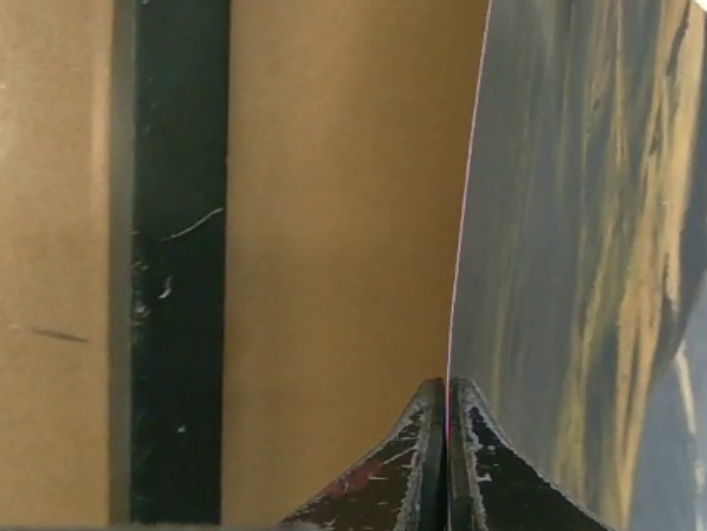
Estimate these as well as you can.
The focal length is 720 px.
How far from the camera would you say the spot at pixel (539, 227) is? In cm, please.
23.0 cm
How far from the camera would you say the spot at pixel (47, 55) is? In cm, please.
17.1 cm
How far from the camera would you say the spot at pixel (17, 279) is? In cm, please.
17.1 cm
How far from the camera would you say the spot at pixel (437, 439) is? In cm, please.
11.0 cm
How far from the camera would you say the spot at pixel (391, 27) is? In cm, please.
20.8 cm
How far from the camera would you say the spot at pixel (434, 181) is? In cm, please.
21.8 cm
What distance separates the spot at pixel (142, 146) from the camera? In cm, please.
16.0 cm
How far does the spot at pixel (47, 55) sit from the spot at pixel (539, 227)? In cm, please.
14.3 cm
